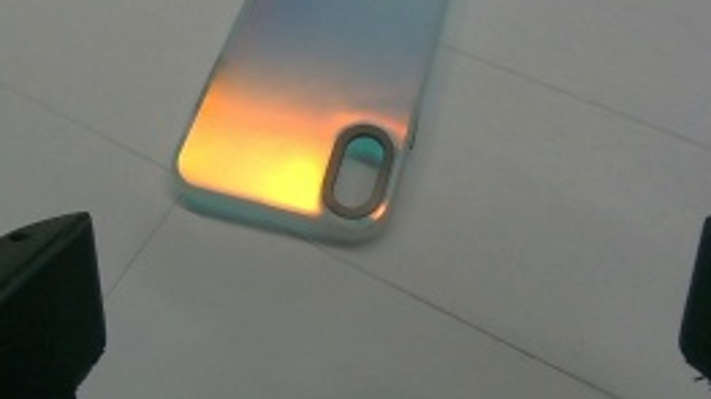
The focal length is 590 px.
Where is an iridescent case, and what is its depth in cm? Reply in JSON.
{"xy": [302, 128], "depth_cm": 20.7}
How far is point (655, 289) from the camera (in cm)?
17.8
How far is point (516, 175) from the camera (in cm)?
19.7
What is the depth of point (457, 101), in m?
0.211
